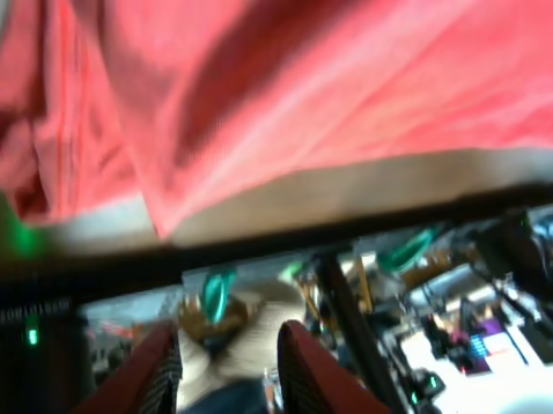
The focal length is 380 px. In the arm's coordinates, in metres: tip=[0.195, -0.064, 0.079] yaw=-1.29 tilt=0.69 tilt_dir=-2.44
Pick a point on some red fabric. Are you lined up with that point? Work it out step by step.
Red fabric: at (171, 97)
Going straight down, the gripper lands at: (147, 88)
Offset right in the image ~ 0.006 m
Offset up in the image ~ 0.012 m (as if seen from straight overhead; perspective puts the point's pixel below the landing spot)
Image right, in the arm's axes = (cos(yaw), sin(yaw)) = (cos(-1.29), sin(-1.29)) = (0.277, -0.961)
Image up, in the arm's axes = (-sin(yaw), cos(yaw)) = (0.961, 0.277)
Move = offset right * image right + offset up * image up = 0.006 * (0.277, -0.961) + 0.012 * (0.961, 0.277) = (0.013, -0.002) m
Goal = tip + move = (0.195, -0.064) + (0.013, -0.002) = (0.208, -0.066) m
Length of the move = sqrt(0.013**2 + (-0.002)**2) = 0.013 m
Lined up (within 0.02 m)? 0.013 < 0.02, so yes
